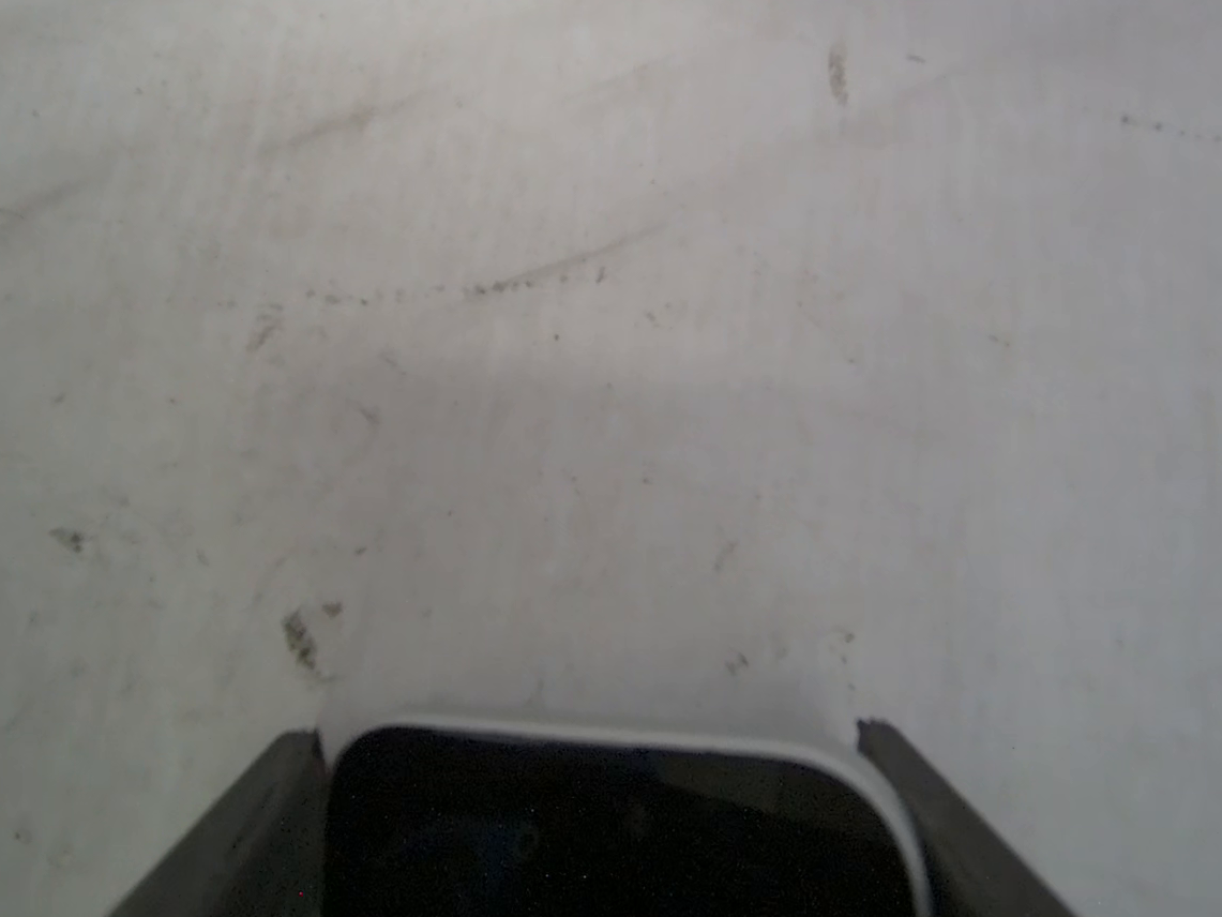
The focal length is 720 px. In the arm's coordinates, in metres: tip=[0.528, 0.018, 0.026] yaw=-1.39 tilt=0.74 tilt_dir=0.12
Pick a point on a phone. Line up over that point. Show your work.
Phone: pixel (620, 878)
Where the gripper would land: (582, 770)
Gap right in the image ≈ 0.004 m
Gap up in the image ≈ -0.011 m
Image right, in the arm's axes = (cos(yaw), sin(yaw)) = (cos(-1.39), sin(-1.39)) = (0.180, -0.984)
Image up, in the arm's axes = (-sin(yaw), cos(yaw)) = (0.984, 0.180)
Move = gap right · image right + gap up · image up = 0.004 · (0.180, -0.984) + (-0.011) · (0.984, 0.180) = (-0.010, -0.006) m
New position = tip + move = (0.528, 0.018) + (-0.010, -0.006) = (0.518, 0.012) m
Length of the move = √((-0.010)² + (-0.006)²) = 0.012 m
Lined up to begin with (within 0.02 m)? 0.012 < 0.02, so yes
